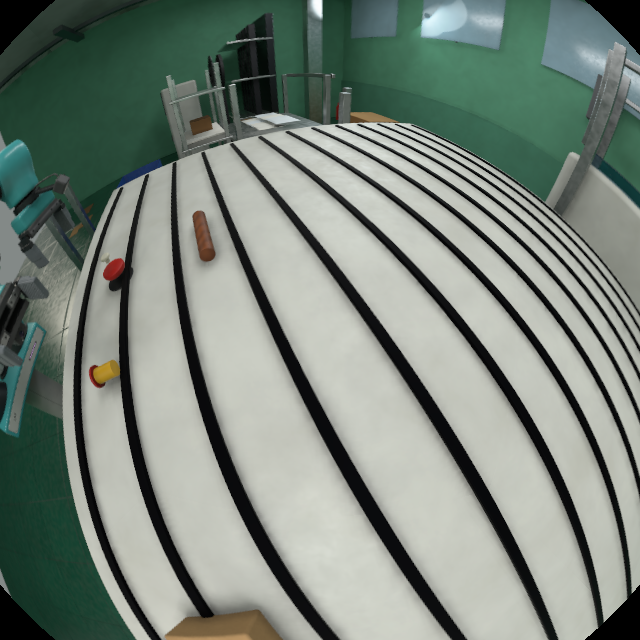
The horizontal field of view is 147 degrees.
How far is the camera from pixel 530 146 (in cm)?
171.3

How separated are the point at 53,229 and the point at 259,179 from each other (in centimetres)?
205.7

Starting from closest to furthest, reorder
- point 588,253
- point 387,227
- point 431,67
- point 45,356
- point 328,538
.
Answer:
point 328,538 → point 387,227 → point 588,253 → point 45,356 → point 431,67

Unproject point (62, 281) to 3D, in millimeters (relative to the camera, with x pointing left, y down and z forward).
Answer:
(3086, -461, 1831)

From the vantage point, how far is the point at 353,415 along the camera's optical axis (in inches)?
15.73

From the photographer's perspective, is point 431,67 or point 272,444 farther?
point 431,67

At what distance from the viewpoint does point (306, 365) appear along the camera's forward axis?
0.450 meters

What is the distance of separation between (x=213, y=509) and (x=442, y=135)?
4.555 meters

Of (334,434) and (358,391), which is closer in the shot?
(334,434)

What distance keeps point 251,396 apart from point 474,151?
4.010 m

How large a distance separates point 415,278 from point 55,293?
3.528 meters

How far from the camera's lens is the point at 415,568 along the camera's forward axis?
23.4cm

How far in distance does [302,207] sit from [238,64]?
497.2 cm

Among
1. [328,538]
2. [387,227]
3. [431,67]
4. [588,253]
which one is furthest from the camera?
[431,67]

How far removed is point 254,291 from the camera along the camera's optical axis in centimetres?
52.6

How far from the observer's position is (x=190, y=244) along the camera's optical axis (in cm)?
64.7

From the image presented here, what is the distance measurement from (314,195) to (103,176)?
5.670 metres

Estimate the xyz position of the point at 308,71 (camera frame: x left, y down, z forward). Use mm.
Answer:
(191, -4125, 2687)

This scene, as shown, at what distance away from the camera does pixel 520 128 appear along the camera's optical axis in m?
1.698

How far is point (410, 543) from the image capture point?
0.890 ft

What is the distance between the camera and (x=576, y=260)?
2.164ft

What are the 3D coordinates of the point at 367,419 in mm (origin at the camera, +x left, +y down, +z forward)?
(-80, 168, 395)

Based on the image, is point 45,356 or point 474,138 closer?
point 45,356
